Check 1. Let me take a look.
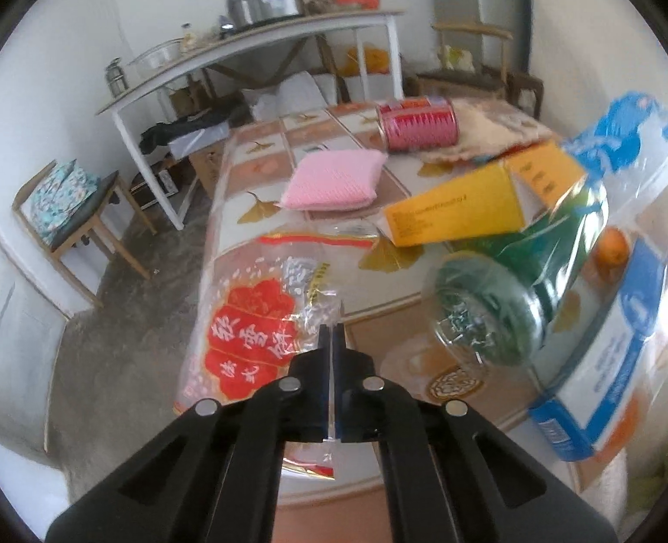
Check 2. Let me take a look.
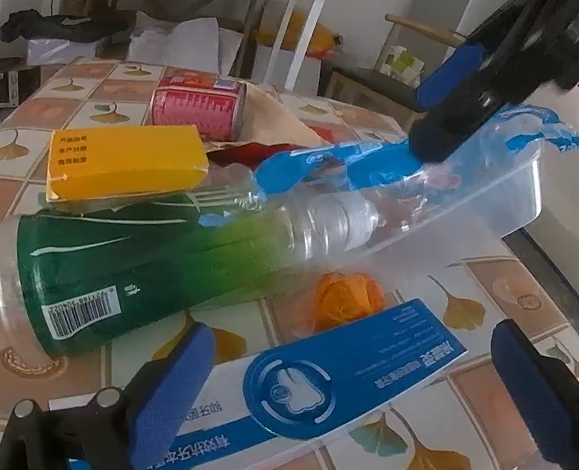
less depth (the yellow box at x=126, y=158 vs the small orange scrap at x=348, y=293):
the yellow box
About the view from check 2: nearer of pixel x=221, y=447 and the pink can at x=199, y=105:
pixel x=221, y=447
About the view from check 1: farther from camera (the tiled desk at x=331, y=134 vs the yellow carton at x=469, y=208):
the tiled desk
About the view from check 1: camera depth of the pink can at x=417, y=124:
253 millimetres
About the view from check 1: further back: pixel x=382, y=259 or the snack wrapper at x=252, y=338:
pixel x=382, y=259
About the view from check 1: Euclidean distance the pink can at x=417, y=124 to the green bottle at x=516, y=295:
242 millimetres
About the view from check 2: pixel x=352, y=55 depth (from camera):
2172 millimetres
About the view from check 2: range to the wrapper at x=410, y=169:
170 millimetres
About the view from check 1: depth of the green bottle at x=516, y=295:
85 millimetres
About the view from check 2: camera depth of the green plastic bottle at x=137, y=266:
135 millimetres
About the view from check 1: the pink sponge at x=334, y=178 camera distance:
230 millimetres
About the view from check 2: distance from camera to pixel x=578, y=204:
1172 millimetres
